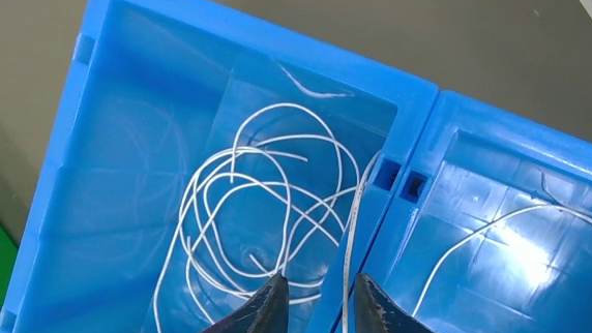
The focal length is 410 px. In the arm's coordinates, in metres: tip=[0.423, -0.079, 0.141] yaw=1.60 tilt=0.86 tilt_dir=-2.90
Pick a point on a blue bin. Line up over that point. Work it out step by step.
Blue bin: at (543, 288)
Going straight down, the gripper lands at: (328, 276)
Error right in the picture ≈ 0.108 m
Error up in the picture ≈ -0.020 m
Picture right, in the arm's axes = (cos(yaw), sin(yaw)) = (cos(1.60), sin(1.60)) = (-0.029, 1.000)
Picture up, in the arm's axes = (-sin(yaw), cos(yaw)) = (-1.000, -0.029)
Move = error right × picture right + error up × picture up = 0.108 × (-0.029, 1.000) + (-0.020) × (-1.000, -0.029) = (0.017, 0.109) m
New position = tip + move = (0.423, -0.079) + (0.017, 0.109) = (0.440, 0.030) m
Distance to move = √(0.017² + 0.109²) = 0.110 m
Already lined up (within 0.02 m)? 0.110 ≥ 0.02, so no
